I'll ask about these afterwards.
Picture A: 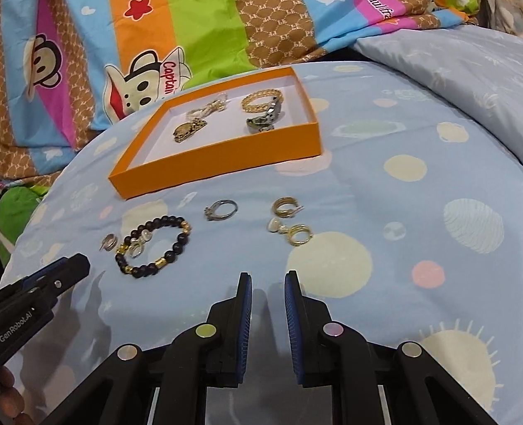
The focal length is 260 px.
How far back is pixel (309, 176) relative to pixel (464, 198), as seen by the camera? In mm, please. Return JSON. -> {"answer_mm": 55}
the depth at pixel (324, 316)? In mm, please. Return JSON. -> {"answer_mm": 83}
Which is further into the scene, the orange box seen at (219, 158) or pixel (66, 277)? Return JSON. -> {"answer": "orange box seen at (219, 158)"}
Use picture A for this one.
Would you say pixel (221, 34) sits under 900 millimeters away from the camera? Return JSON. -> {"answer": true}
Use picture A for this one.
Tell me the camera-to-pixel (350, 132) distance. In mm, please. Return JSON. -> {"answer_mm": 228}
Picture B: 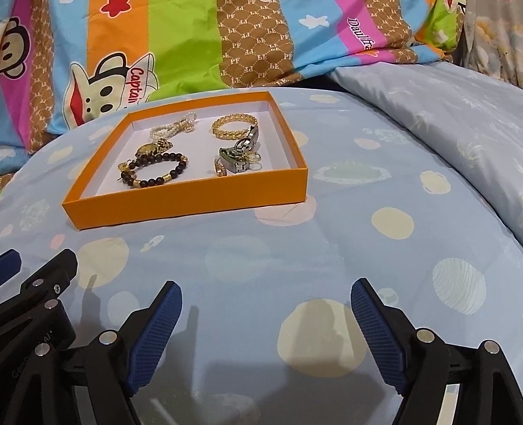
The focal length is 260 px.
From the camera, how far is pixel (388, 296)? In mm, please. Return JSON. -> {"answer_mm": 137}
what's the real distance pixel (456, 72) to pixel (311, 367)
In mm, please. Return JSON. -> {"answer_mm": 855}
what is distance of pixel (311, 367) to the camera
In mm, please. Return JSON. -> {"answer_mm": 112}
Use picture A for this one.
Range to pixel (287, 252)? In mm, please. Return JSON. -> {"answer_mm": 155}
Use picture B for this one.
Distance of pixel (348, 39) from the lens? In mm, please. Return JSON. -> {"answer_mm": 460}
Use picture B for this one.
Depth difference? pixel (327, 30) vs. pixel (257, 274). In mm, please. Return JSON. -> {"answer_mm": 284}
